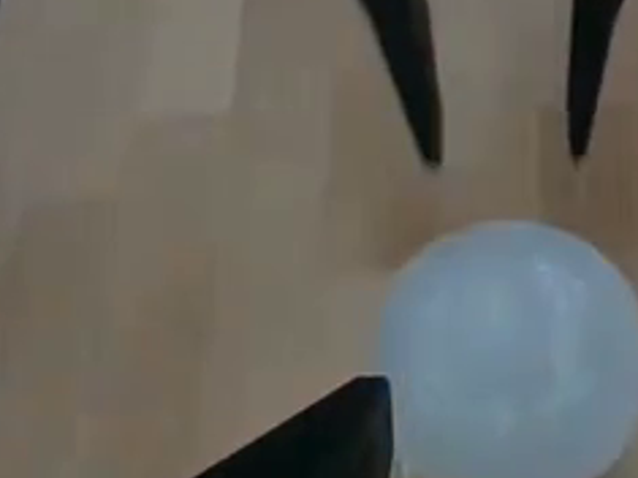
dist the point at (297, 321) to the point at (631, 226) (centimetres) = 13
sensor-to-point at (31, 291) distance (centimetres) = 38
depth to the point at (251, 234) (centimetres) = 36
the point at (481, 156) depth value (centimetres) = 34
